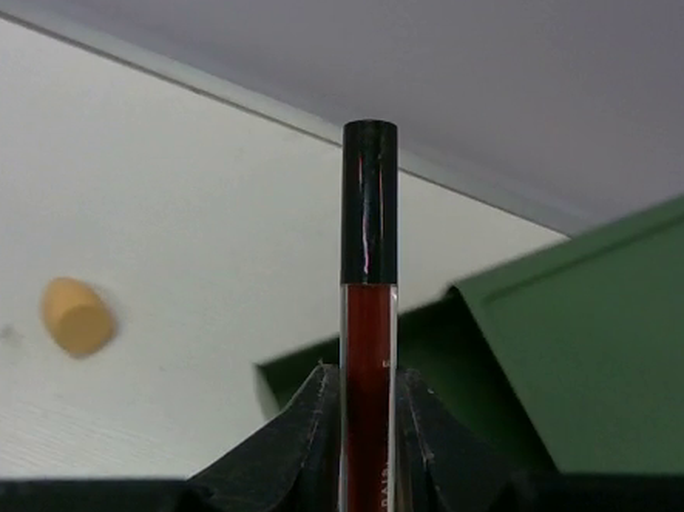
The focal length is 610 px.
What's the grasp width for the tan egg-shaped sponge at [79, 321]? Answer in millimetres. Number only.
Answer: 54
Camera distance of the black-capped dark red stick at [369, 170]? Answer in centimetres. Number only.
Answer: 14.3
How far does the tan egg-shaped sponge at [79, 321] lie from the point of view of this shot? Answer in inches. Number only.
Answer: 16.1
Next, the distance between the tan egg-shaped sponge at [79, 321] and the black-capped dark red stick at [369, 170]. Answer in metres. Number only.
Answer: 0.334
